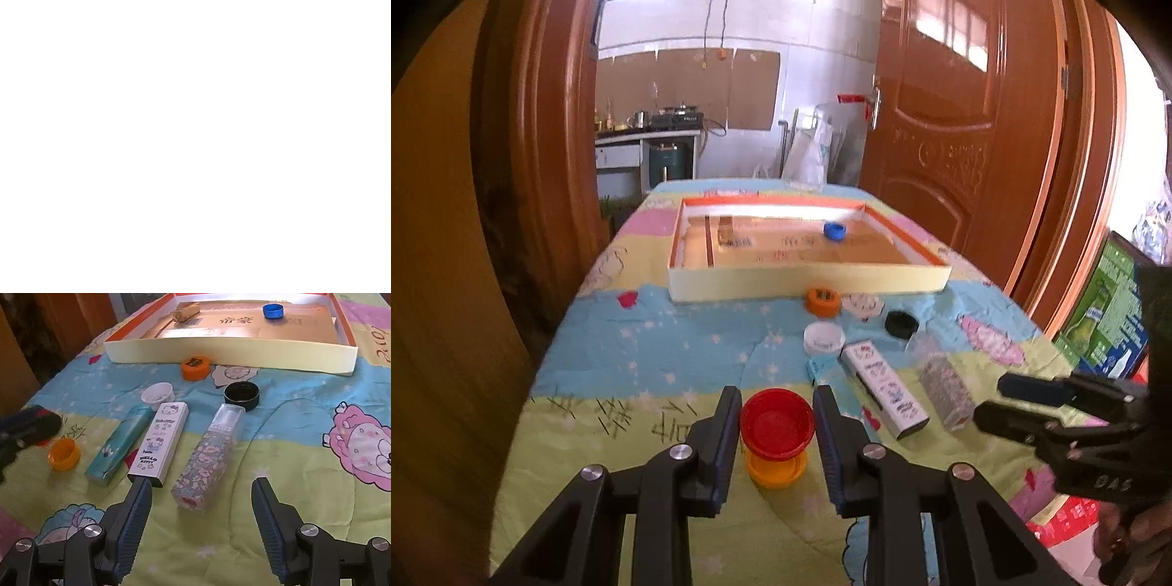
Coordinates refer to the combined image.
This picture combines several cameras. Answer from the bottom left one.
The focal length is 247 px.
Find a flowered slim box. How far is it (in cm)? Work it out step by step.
Location: (208, 461)
Edges: (195, 448), (227, 465)
Size in the image = sqrt((227 - 195)^2 + (465 - 448)^2) = 36 px
Real size: about 2.3 cm
Depth = focal length * real size / size in the image = 247 * 2.3 / 36 = 15.8 cm
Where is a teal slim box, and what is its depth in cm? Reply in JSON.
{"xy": [119, 445], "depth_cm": 18.6}
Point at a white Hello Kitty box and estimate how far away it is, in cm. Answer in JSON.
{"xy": [160, 443], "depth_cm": 18.0}
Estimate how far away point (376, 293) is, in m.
0.44
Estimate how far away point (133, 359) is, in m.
0.30
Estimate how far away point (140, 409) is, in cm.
21.5
